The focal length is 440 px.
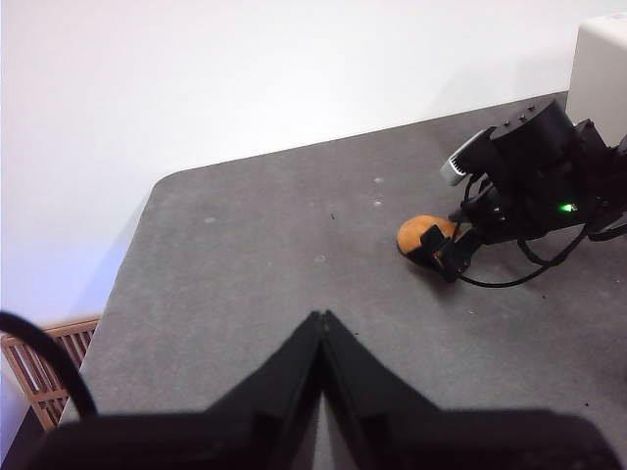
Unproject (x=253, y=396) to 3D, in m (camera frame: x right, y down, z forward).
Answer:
(-0.013, 0.030, 0.083)

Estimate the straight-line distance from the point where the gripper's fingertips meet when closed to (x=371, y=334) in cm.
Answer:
39.8

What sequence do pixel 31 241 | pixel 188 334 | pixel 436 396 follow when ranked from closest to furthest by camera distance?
1. pixel 436 396
2. pixel 188 334
3. pixel 31 241

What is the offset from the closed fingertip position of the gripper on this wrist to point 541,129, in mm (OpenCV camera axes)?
(184, -119, 254)

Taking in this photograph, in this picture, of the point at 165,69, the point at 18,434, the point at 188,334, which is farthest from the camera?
the point at 18,434

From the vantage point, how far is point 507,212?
17.11 inches

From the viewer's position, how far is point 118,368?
1.735ft

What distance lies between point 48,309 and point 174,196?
512 mm

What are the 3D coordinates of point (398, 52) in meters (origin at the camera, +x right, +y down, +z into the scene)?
(0.144, -0.342, 0.833)

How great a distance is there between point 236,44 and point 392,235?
451mm

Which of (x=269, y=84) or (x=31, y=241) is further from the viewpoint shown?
(x=31, y=241)

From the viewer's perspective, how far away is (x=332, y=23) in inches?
31.19

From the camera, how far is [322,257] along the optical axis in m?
0.631

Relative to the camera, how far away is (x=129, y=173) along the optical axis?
0.911 meters

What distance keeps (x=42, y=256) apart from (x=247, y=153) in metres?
0.518

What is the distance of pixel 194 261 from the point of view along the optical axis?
67.1 centimetres

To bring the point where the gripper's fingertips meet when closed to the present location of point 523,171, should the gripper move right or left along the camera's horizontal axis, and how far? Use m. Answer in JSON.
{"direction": "right", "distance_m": 0.179}

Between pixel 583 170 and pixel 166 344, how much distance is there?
0.483 meters

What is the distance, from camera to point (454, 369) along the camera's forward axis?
0.455 meters

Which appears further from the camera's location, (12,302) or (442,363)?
(12,302)

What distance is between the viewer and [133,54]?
2.572 ft

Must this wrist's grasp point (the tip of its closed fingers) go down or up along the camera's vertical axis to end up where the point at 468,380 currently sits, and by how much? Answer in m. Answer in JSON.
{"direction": "down", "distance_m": 0.114}

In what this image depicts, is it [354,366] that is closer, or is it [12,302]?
[354,366]

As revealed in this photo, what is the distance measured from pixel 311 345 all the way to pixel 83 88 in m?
0.870

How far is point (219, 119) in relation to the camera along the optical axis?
2.860 feet

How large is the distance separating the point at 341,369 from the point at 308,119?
840mm

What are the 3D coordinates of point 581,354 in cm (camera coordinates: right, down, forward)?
(25.8, 11.9, 44.4)
